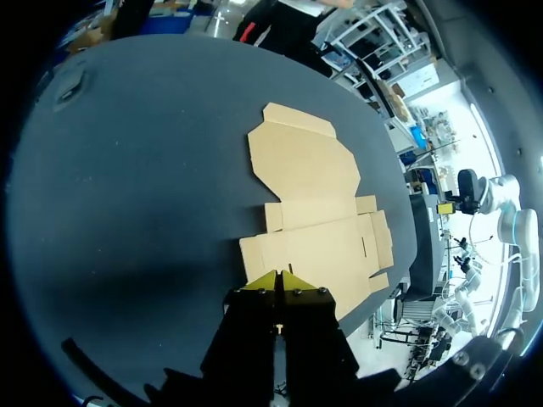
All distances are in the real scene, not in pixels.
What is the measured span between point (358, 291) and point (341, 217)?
156mm

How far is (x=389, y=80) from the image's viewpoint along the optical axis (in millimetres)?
2330

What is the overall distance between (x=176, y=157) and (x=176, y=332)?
206mm

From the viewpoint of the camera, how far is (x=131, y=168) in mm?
151

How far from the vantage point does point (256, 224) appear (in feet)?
0.739

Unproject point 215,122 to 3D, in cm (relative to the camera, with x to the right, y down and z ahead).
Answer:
(-9.1, -12.4, 22.2)

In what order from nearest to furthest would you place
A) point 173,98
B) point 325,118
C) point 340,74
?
point 173,98
point 325,118
point 340,74

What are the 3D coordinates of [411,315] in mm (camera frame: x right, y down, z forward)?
(1377, 1096, 1220)

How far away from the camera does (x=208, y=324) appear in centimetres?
16.2

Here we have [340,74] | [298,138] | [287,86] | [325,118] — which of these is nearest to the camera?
[298,138]

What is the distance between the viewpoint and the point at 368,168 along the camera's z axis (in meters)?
0.434

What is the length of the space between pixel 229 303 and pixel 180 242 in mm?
126

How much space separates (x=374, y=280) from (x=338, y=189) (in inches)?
8.52

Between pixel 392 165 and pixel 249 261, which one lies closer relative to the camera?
pixel 249 261

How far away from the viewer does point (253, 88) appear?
0.906 ft

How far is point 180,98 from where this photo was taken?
0.197 m

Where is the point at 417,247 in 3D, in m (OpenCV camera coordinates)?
(0.927, 0.252, 0.912)

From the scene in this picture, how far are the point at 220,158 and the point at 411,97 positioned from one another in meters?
4.752

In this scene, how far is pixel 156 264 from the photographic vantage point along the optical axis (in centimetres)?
15.0

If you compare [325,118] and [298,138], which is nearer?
[298,138]

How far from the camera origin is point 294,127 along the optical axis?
30.6 cm

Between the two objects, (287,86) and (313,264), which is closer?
(313,264)

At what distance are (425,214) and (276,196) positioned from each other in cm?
113.5
